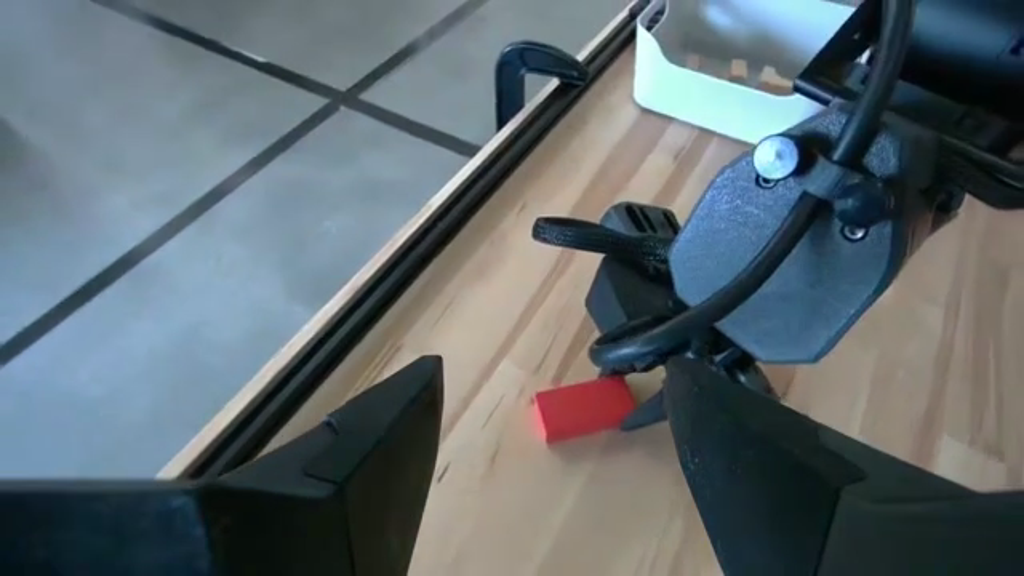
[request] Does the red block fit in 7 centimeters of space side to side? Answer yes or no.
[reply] yes
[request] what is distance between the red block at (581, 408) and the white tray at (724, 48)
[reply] 45.3 centimeters
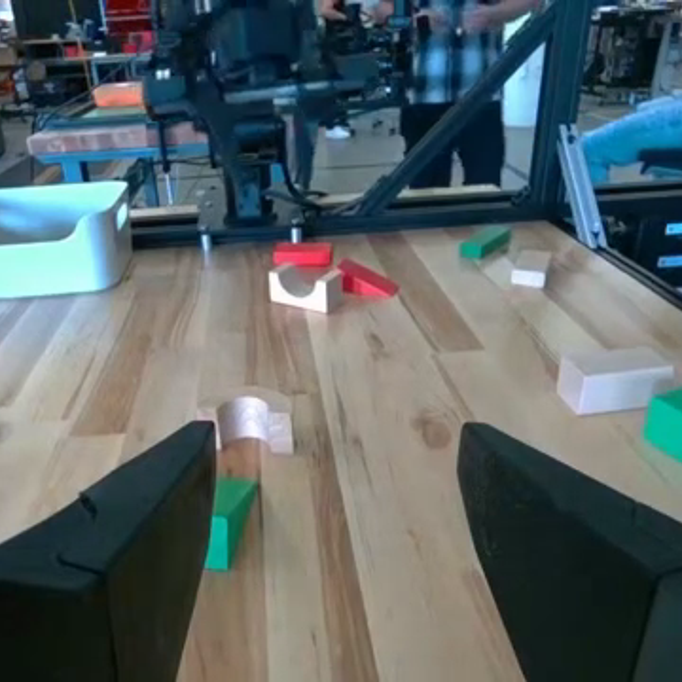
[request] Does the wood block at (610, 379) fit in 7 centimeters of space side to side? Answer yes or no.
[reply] yes
